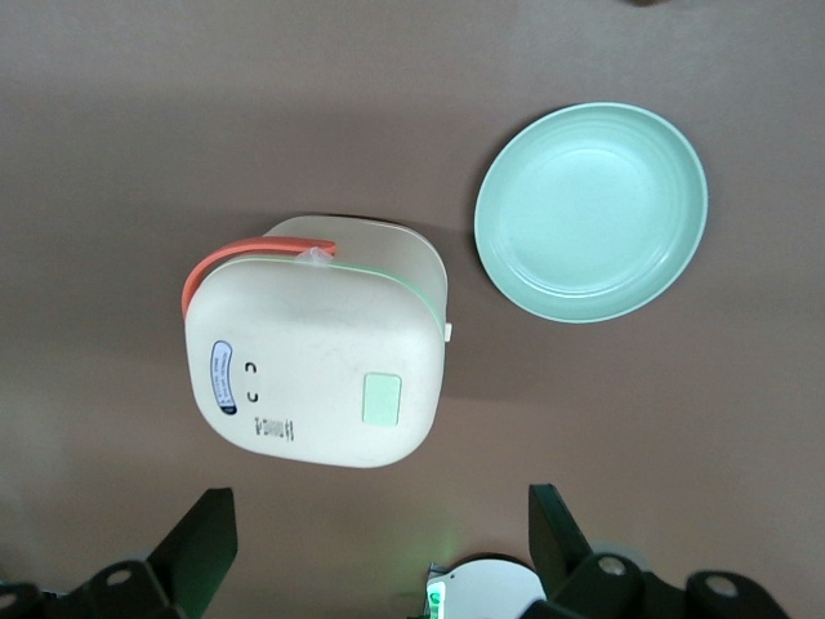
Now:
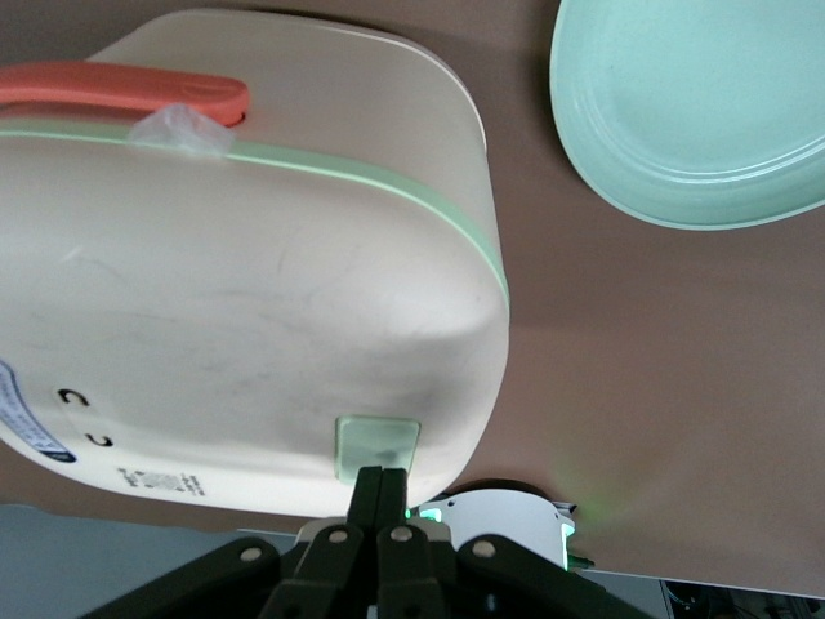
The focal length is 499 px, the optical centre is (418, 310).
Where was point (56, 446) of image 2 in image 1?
[230, 402]
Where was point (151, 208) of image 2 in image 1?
[302, 281]
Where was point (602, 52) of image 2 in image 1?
[504, 230]
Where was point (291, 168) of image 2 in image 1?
[352, 269]
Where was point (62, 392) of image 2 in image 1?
[247, 364]
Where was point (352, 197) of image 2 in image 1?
[374, 279]
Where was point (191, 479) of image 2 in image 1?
[290, 424]
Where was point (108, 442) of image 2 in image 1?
[256, 398]
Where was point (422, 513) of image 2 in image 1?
[428, 589]
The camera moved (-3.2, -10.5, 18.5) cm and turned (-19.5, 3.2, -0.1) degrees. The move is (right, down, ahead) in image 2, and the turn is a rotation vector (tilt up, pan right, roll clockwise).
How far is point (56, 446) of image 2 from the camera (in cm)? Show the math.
In image 1: (230, 402)
Lens distortion: small
Without the rotation = (230, 402) rotated by (19.5, -3.2, 0.1) degrees = (198, 230)
Disparity in y = 230 − 446 = -216 px
Pixels from centre = 230 − 310 = -80 px
Depth = (focal length × move down − pixels from centre × move ahead) ÷ disparity = (499 × (-10.5) − (-80) × 18.5) ÷ (-216) = (-5239.5 − (-1480)) ÷ (-216) = -3759.5 ÷ (-216) = 17.4 cm
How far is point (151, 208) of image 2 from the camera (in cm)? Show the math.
In image 1: (302, 281)
Lens distortion: small
Without the rotation = (302, 281) rotated by (19.5, -3.2, 0.1) degrees = (261, 98)
Disparity in x = 261 − 151 = 110 px
Pixels from centre = 261 − 418 = -157 px
Depth = (focal length × move right − pixels from centre × move ahead) ÷ disparity = (499 × (-3.2) − (-157) × 18.5) ÷ 110 = (-1596.8 − (-2904.5)) ÷ 110 = 1307.7 ÷ 110 = 11.9 cm
